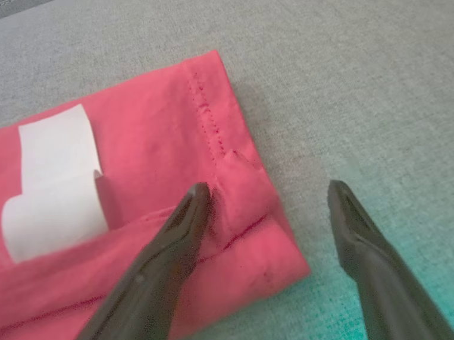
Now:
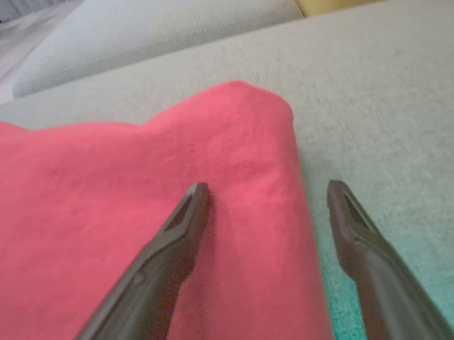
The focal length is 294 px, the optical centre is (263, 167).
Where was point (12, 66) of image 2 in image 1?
out of view
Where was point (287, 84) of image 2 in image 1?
[69, 83]
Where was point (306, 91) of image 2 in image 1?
[88, 92]
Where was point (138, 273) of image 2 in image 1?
on the gripper
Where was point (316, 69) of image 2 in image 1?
[112, 57]
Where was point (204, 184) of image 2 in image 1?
moved
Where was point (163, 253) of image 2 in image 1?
on the gripper
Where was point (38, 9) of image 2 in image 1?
out of view
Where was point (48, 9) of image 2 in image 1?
out of view
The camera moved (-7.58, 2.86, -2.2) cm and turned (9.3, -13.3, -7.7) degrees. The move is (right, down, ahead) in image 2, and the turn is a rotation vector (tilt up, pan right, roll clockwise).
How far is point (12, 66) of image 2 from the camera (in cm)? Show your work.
Same point in image 1: out of view, so can't triangulate
Depth ≈ 178.8 cm
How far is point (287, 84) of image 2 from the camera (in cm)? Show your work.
Same point in image 1: (69, 83)
Lens distortion: small
Without the rotation = (69, 83) rotated by (-9.3, 13.3, 7.7) degrees = (168, 122)
Disparity in x = 168 − 287 = -119 px
Pixels from centre = 168 − 263 = -95 px
Depth = (focal length × move right − pixels from centre × move ahead) / disparity = (294 × (-7.58) − (-95) × (-2.2)) / (-119) = (-2228.52 − 209) / (-119) = -2437.52 / (-119) = 20.5 cm
